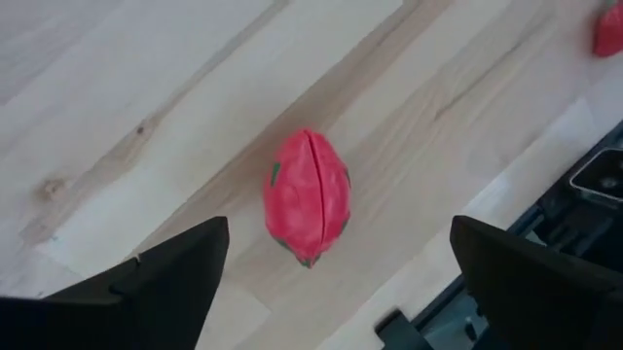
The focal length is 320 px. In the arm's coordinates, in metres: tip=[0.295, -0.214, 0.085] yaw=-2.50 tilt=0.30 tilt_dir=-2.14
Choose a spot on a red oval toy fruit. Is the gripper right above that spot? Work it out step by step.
Red oval toy fruit: at (308, 181)
Spot straight below the gripper: (311, 197)
Gap right in the image ≈ 0.000 m
Gap up in the image ≈ 0.008 m
Image right, in the arm's axes = (cos(yaw), sin(yaw)) = (cos(-2.50), sin(-2.50)) = (-0.801, -0.598)
Image up, in the arm's axes = (-sin(yaw), cos(yaw)) = (0.598, -0.801)
Move = gap right × image right + gap up × image up = 0.000 × (-0.801, -0.598) + 0.008 × (0.598, -0.801) = (0.005, -0.006) m
Goal = tip + move = (0.295, -0.214) + (0.005, -0.006) = (0.300, -0.220) m
Distance to move = √(0.005² + (-0.006)²) = 0.008 m
Lined up (within 0.02 m)? 0.008 < 0.02, so yes
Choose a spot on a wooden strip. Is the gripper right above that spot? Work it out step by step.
Wooden strip: at (258, 82)
Spot straight below the gripper: (311, 197)
Gap right in the image ≈ -0.017 m
Gap up in the image ≈ 0.055 m
Image right, in the arm's axes = (cos(yaw), sin(yaw)) = (cos(-2.50), sin(-2.50)) = (-0.801, -0.598)
Image up, in the arm's axes = (-sin(yaw), cos(yaw)) = (0.598, -0.801)
Move = gap right × image right + gap up × image up = -0.017 × (-0.801, -0.598) + 0.055 × (0.598, -0.801) = (0.047, -0.034) m
Goal = tip + move = (0.295, -0.214) + (0.047, -0.034) = (0.342, -0.248) m
Distance to move = √(0.047² + (-0.034)²) = 0.058 m
Lined up (within 0.02 m)? 0.058 ≥ 0.02, so no
